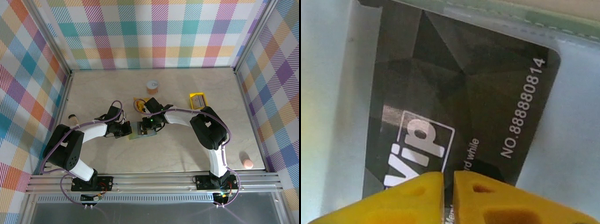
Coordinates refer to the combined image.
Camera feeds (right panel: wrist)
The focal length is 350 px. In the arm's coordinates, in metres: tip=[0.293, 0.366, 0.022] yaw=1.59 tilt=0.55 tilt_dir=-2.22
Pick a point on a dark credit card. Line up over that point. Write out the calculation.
Dark credit card: at (456, 77)
Where the gripper would land: (452, 187)
Error right in the picture ≈ 0.002 m
Error up in the picture ≈ 0.031 m
Picture right, in the arm's axes = (cos(yaw), sin(yaw)) = (cos(1.59), sin(1.59)) = (-0.019, 1.000)
Picture up, in the arm's axes = (-sin(yaw), cos(yaw)) = (-1.000, -0.019)
Move = error right × picture right + error up × picture up = 0.002 × (-0.019, 1.000) + 0.031 × (-1.000, -0.019) = (-0.031, 0.001) m
Goal = tip + move = (0.293, 0.366) + (-0.031, 0.001) = (0.262, 0.367) m
Distance to move = √((-0.031)² + 0.001²) = 0.031 m
Lined up before moving (within 0.02 m)? 0.031 ≥ 0.02, so no
